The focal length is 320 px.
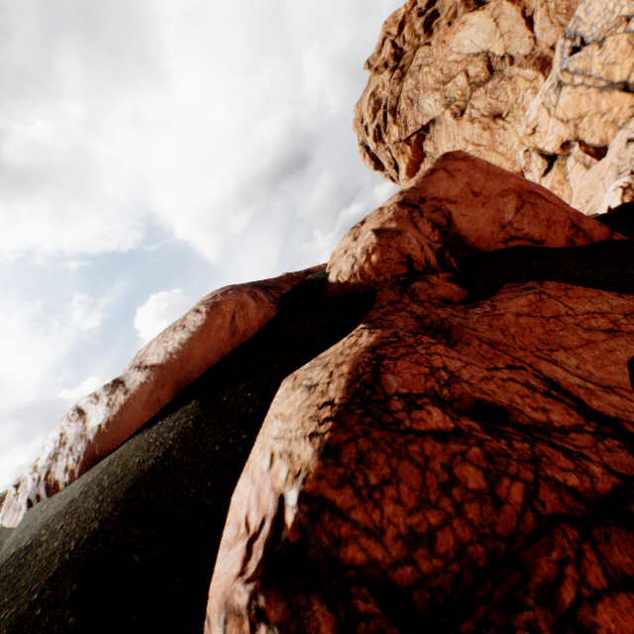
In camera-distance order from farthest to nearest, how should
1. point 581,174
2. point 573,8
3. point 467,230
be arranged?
point 573,8, point 581,174, point 467,230

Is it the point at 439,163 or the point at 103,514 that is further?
the point at 439,163

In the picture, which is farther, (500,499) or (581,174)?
(581,174)

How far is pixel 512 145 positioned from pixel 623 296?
27.8m

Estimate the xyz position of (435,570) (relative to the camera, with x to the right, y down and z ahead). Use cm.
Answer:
(87, 187, 234)

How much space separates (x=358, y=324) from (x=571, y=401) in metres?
3.16

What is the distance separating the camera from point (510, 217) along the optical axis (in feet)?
24.4

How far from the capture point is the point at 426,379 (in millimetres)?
3301

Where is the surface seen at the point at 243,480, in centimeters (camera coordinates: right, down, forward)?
(-80, 177, 342)

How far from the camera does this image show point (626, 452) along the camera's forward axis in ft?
10.6

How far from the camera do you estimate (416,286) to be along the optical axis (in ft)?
20.5

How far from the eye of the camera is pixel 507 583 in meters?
2.18

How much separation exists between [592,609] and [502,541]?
21.1 inches

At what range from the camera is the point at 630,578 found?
7.19ft

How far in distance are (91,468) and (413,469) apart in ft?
18.4

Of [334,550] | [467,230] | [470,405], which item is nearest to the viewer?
[334,550]

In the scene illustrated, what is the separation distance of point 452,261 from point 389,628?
19.6 ft

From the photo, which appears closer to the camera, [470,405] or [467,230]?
[470,405]

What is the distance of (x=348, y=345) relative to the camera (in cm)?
451

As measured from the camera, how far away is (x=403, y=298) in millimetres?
6164

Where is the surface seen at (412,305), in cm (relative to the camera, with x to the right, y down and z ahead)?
(176, -21, 582)

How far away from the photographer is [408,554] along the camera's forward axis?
236 cm

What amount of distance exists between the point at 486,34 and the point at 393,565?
39059mm
